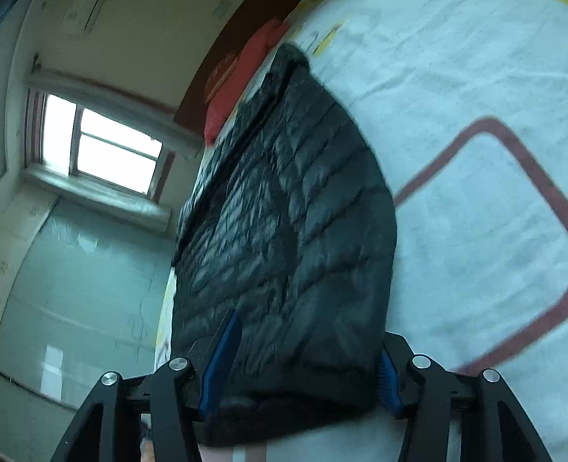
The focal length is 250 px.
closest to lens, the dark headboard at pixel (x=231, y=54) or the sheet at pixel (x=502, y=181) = the sheet
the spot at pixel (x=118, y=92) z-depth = 1.63 m
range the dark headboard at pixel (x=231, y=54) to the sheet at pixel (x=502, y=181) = 1.81 m
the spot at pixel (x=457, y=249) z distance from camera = 0.09 m
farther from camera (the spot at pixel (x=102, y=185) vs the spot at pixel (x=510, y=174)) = the spot at pixel (x=102, y=185)
